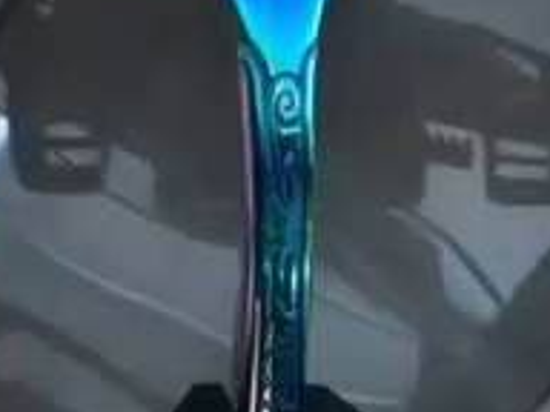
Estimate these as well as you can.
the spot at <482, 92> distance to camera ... 15.2 cm.
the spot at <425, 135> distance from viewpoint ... 15.4 cm.
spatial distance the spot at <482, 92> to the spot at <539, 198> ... 2.0 cm.
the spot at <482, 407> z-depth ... 16.6 cm.
